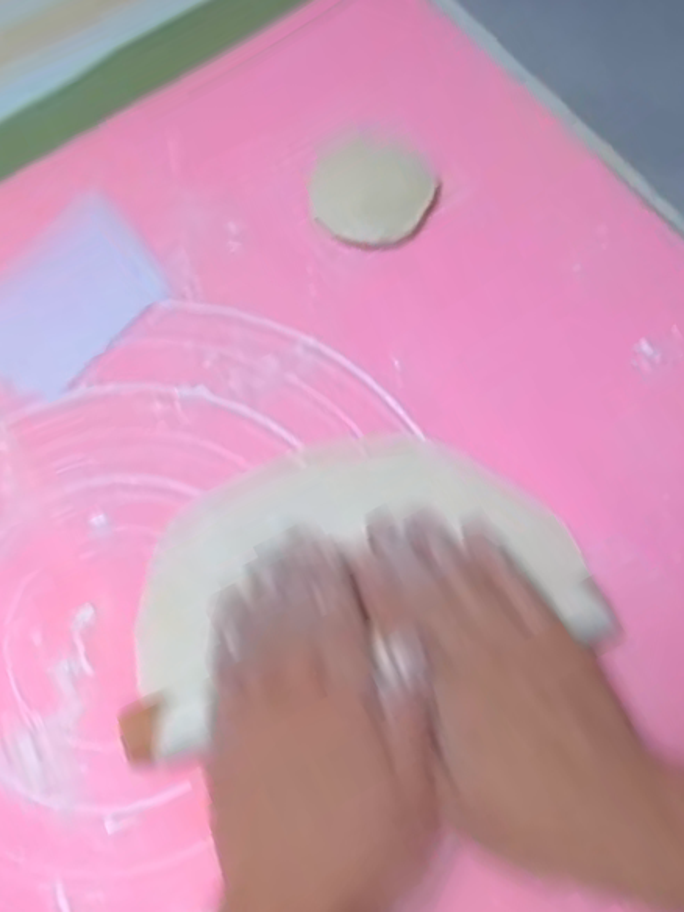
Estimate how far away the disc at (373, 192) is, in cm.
48.5
